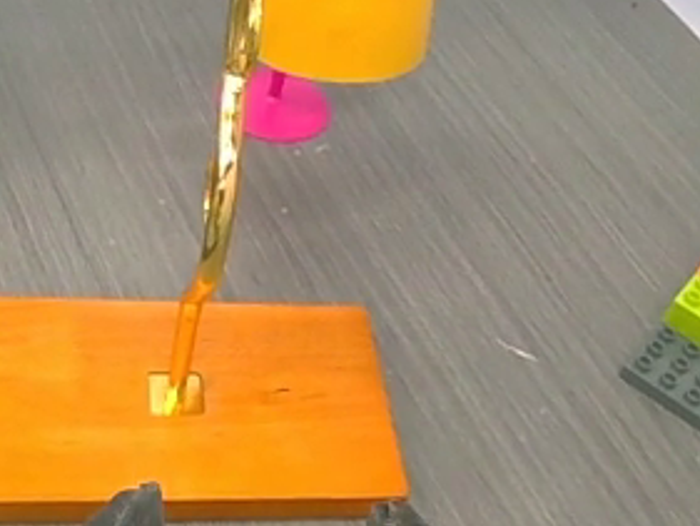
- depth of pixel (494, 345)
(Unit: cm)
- Around 61.3 cm.
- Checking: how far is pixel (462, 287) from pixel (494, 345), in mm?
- Around 45 mm.
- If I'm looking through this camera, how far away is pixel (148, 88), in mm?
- Around 704 mm.
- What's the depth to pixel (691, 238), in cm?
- Around 72.4 cm.
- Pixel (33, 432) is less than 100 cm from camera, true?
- Yep.
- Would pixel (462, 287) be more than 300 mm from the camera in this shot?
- Yep.
